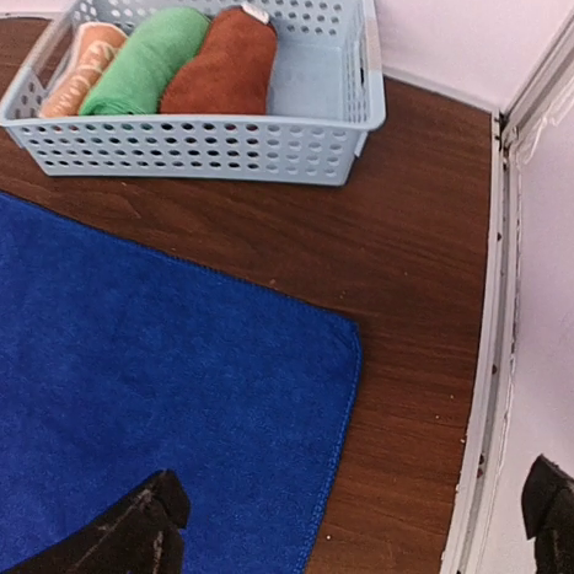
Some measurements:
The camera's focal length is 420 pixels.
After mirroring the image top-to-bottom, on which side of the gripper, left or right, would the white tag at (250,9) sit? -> left
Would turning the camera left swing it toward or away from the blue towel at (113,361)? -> toward
